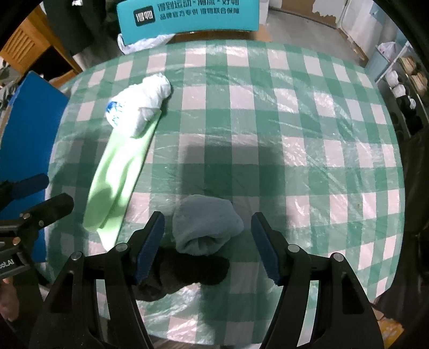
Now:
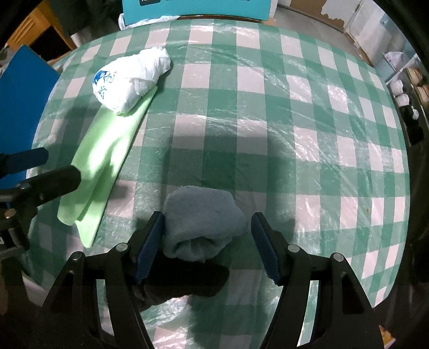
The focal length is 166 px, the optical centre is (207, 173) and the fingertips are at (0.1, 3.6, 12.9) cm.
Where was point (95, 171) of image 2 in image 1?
[114, 186]
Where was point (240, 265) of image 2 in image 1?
[240, 258]
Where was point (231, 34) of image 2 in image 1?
[222, 55]
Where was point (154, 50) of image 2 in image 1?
[155, 78]
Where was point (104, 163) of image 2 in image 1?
[121, 179]
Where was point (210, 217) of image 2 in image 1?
[212, 219]
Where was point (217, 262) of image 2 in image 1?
[219, 255]
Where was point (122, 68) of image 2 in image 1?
[130, 98]
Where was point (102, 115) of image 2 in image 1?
[116, 138]
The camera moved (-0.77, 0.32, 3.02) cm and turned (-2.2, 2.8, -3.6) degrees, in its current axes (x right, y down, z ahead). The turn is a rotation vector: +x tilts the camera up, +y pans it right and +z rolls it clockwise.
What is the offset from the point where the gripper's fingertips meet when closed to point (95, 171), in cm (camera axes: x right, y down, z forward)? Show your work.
In image 1: (114, 186)
Lens distortion: too large to triangulate
Depth ~ 12.7 cm
Right of the camera ~ -10.3 cm
Down from the camera ~ -0.2 cm
Offset = (right, down, depth) - fingertips = (-10.3, -0.2, 12.7) - (0.1, 3.6, 12.9) = (-10.4, -3.8, -0.2) cm
Is that point where the fingertips would close? no
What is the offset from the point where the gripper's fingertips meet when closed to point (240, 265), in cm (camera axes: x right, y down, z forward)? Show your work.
In image 1: (240, 258)
Lens distortion: noticeable, but triangulation still works here
Without the rotation = (240, 258) rotated by (2.2, -2.8, 3.6) degrees = (226, 251)
Disparity in x = 226 - 240 = -14 px
Pixels from centre = 226 - 207 = 19 px
Depth = (focal length * move right - pixels from centre * move ahead) / disparity = (166 * (-0.77) - 19 * 3.02) / (-14) = (-127.82 - 57.38) / (-14) = -185.2 / (-14) = 13.2 cm
Right of the camera ~ 3.0 cm
Down from the camera ~ 8.4 cm
Offset = (right, down, depth) - fingertips = (3.0, 8.4, 13.2) - (0.1, 3.6, 12.9) = (2.9, 4.8, 0.3) cm
Is that point where the fingertips would close? no
